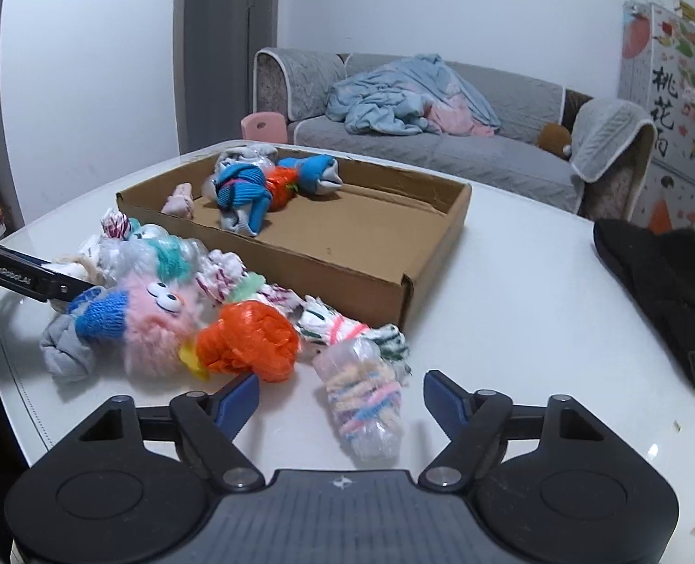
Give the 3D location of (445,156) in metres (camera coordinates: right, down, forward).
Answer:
(0.351, -0.452, 1.146)

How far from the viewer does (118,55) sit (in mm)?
941

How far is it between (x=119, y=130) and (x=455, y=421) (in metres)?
1.574

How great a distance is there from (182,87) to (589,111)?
5.830 ft

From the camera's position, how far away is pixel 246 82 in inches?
74.55

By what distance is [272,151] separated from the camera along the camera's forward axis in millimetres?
438

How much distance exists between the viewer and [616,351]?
216 millimetres

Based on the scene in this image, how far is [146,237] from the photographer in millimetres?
233

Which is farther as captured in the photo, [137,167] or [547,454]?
[137,167]

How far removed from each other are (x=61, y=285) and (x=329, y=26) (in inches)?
82.81

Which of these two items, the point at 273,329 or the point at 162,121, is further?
the point at 162,121

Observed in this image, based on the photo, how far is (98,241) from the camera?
243 millimetres

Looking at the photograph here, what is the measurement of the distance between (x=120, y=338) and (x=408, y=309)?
167 millimetres

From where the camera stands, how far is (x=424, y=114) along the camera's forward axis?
1285 mm

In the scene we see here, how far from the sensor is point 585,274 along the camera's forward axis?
31.3 centimetres

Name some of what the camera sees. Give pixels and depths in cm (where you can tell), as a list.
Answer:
- grey sofa [436, 141]: 121.6 cm
- black knit hat [658, 283]
- shallow cardboard box [326, 269]: 20.4 cm

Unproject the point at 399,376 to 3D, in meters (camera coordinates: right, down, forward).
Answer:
(0.029, 0.052, 0.185)

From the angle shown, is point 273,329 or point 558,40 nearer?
point 273,329
